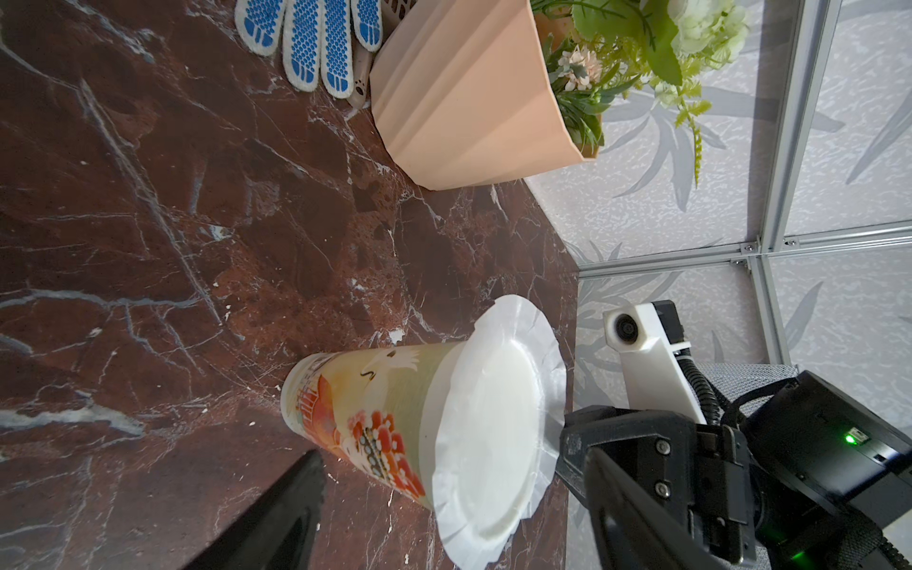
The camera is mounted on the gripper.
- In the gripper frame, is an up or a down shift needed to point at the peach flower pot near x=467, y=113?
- Go up.
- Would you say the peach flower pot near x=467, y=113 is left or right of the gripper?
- I'm going with right.
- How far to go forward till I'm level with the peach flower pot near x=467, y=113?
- Approx. 227 millimetres.
